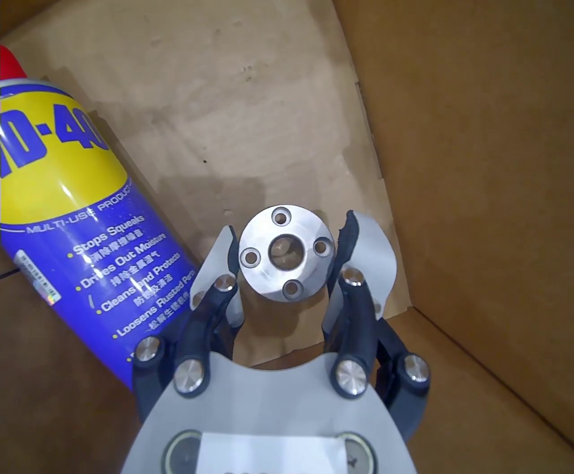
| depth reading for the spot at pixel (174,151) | 13 cm |
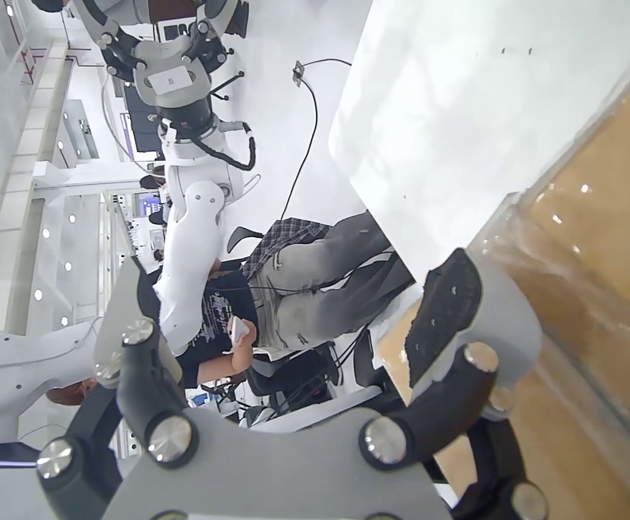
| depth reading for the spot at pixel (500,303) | 7 cm |
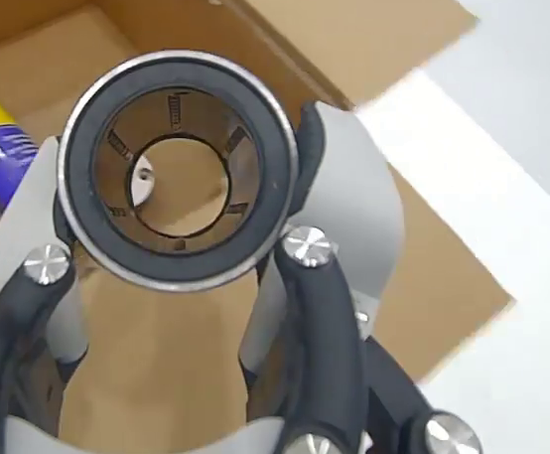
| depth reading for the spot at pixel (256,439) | 7 cm |
